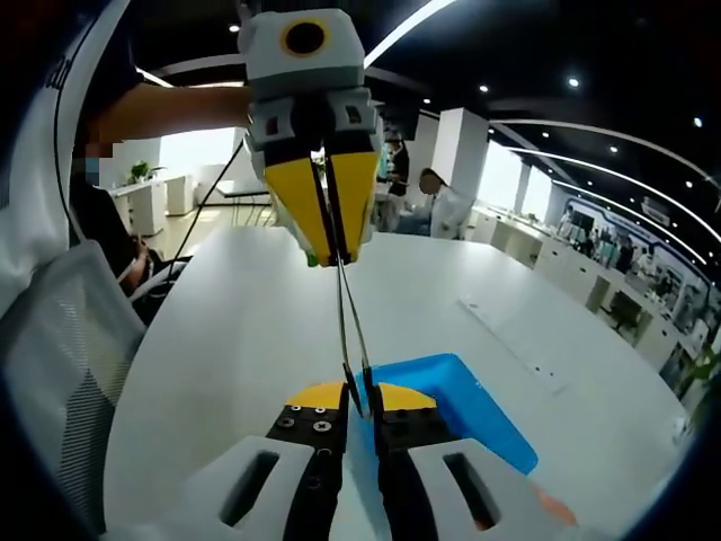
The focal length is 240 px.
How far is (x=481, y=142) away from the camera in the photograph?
3316mm

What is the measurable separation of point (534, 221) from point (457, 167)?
88.34 inches

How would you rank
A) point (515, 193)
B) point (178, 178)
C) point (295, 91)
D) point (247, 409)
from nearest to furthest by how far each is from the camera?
point (295, 91)
point (247, 409)
point (178, 178)
point (515, 193)

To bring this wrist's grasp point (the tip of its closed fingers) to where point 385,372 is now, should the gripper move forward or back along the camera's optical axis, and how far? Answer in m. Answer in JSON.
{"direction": "forward", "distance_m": 0.093}

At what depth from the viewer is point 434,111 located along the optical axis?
3.555m

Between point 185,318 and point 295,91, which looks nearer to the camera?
point 295,91

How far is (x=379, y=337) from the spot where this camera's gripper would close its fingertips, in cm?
21.7

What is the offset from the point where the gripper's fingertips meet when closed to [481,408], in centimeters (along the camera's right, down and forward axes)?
(11.9, 7.7, 7.0)

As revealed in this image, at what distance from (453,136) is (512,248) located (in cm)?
214.1

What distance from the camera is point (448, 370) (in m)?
0.248

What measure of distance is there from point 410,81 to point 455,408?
4065 mm

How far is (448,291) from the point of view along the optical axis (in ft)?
1.682

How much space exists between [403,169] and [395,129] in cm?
51.7

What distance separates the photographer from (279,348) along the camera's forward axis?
11.16 inches

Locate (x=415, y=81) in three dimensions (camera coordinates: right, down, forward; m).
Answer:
(0.802, -2.969, 2.696)

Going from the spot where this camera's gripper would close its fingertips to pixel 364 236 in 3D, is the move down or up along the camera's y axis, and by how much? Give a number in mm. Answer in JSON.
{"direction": "up", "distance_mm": 77}

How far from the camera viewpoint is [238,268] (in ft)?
1.467

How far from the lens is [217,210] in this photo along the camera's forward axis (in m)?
3.339

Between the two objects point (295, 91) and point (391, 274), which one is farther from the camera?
point (391, 274)

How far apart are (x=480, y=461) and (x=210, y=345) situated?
0.314 metres

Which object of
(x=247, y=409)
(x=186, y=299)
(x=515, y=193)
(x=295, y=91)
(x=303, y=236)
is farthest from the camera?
(x=515, y=193)

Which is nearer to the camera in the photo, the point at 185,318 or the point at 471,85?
the point at 185,318

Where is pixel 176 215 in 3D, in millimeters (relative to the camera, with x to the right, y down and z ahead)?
(-2988, -946, 2857)

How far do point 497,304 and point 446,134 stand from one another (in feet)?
13.223

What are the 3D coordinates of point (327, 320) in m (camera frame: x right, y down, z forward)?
(-0.054, 0.070, 0.354)

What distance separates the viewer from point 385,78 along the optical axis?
2.772m

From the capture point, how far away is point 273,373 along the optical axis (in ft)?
0.802
